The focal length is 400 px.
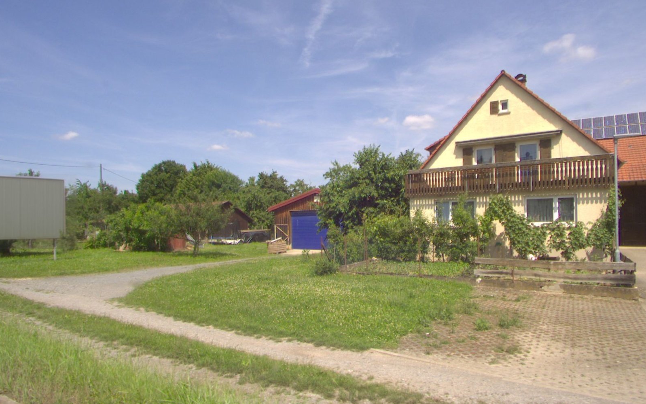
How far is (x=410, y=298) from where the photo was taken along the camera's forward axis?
9.66m

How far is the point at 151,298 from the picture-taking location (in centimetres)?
1018

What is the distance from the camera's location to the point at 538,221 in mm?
17472

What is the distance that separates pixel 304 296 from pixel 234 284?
321 centimetres

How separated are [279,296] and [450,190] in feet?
41.1

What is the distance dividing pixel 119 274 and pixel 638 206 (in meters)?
33.5

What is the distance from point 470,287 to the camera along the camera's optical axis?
11.6 metres

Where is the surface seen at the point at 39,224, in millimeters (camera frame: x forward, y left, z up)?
(21808, 15225, -1180)

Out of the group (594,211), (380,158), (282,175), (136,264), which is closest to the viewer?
(594,211)

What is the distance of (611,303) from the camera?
31.5ft

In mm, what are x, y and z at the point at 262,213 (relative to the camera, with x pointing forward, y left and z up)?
(51585, 7810, -1453)

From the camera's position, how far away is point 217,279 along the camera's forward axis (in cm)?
1313

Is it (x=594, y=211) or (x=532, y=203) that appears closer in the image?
(x=594, y=211)

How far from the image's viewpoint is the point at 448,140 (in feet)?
71.5

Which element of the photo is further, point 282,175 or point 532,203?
point 282,175

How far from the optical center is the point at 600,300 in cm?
988

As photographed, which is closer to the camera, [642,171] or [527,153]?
[527,153]

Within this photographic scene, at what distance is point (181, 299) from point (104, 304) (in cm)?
192

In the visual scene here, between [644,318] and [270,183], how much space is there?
63.7 meters

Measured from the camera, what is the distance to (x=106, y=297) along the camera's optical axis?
36.2ft

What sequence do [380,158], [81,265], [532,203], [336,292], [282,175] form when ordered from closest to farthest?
[336,292], [532,203], [81,265], [380,158], [282,175]

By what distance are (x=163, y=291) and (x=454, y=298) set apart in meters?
7.80

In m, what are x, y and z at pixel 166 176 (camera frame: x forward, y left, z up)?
(67.36, 26.01, 4.05)
